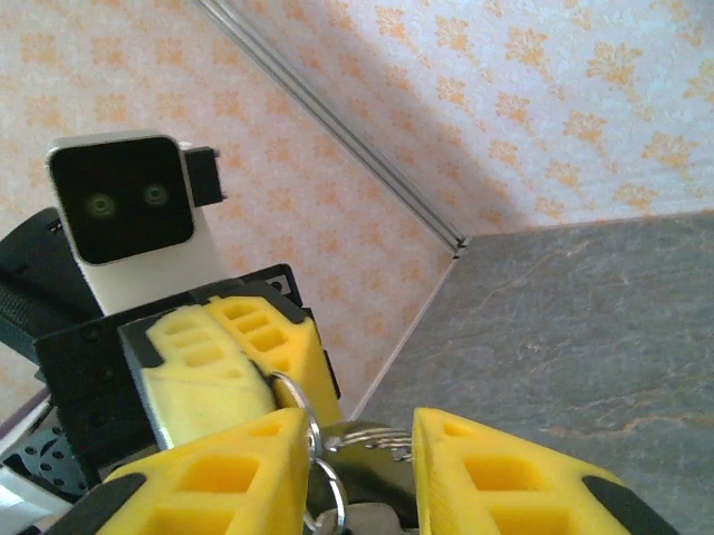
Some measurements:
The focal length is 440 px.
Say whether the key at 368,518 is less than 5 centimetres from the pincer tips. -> Yep.
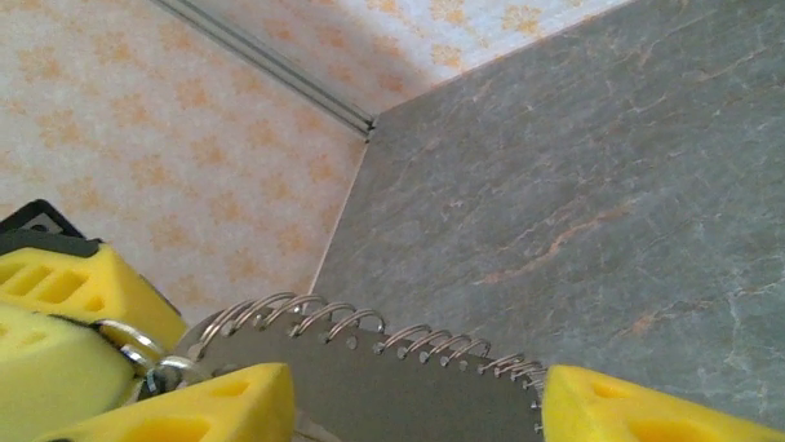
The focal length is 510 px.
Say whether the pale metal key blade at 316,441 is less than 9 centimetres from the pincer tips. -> Yep.
